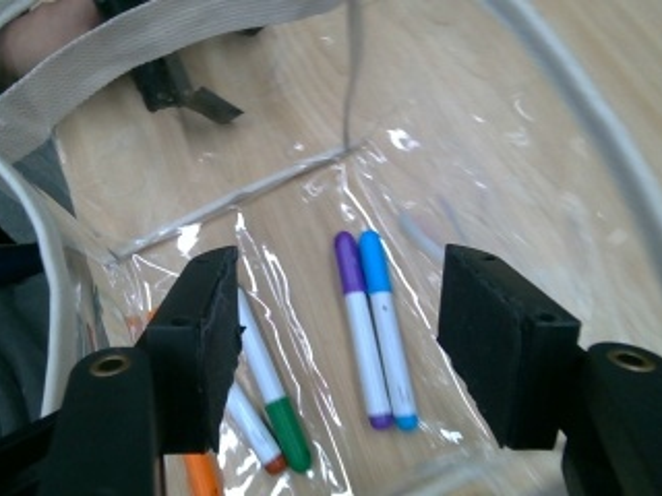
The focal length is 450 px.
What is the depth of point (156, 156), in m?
0.369
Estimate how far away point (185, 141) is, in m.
0.372
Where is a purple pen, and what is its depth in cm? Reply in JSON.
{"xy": [358, 327], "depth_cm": 30.0}
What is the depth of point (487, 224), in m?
0.332
